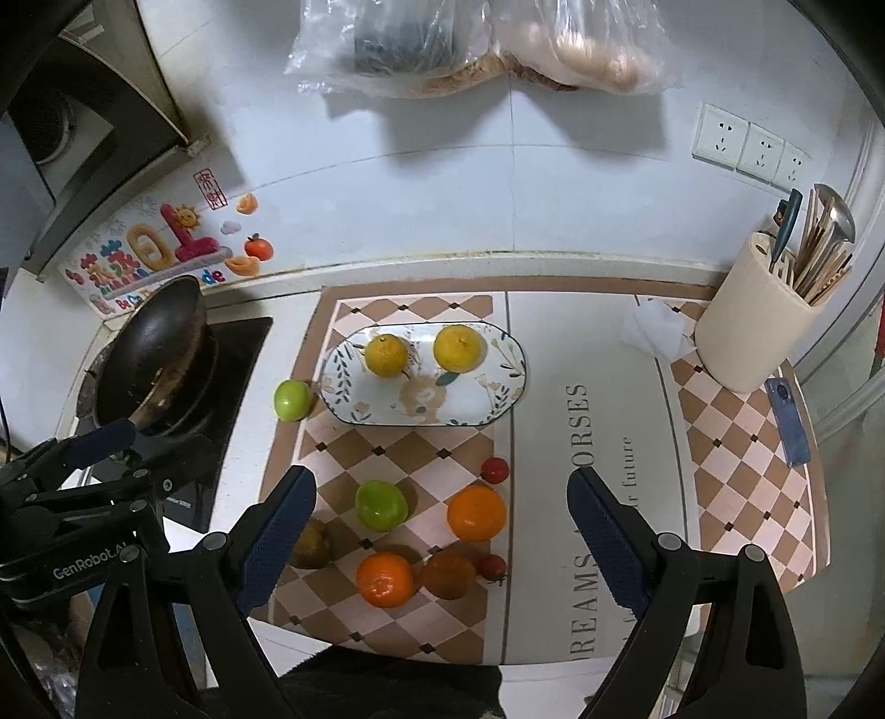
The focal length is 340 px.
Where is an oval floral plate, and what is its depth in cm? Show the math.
Position in the image: (428, 395)
Endpoints: (321, 374), (525, 374)
Size in pixels = 525 - 321 = 204 px
Actual size ~ 28.3 cm
Distance = focal length * actual size / size in pixels = 340 * 28.3 / 204 = 47.2 cm
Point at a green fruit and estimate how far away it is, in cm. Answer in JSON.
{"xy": [382, 508], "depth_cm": 34.3}
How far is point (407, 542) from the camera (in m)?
0.365
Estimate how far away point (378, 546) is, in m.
0.365
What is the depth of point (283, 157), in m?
0.380
